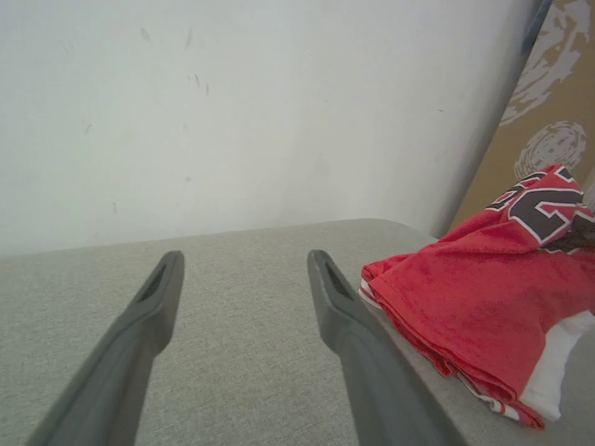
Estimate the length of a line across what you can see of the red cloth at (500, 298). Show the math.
Physical span ≈ 18.0 cm
Edges: (435, 366), (587, 208)
Apparent span = √((587 - 435)² + (366 - 208)²) = 219 px
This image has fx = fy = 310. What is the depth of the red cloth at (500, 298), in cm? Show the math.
Depth = focal length · physical span / apparent span = 310 · 18.0 / 219 = 25.5 cm
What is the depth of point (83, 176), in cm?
46.4
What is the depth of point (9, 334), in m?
0.21
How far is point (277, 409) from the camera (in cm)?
19.4
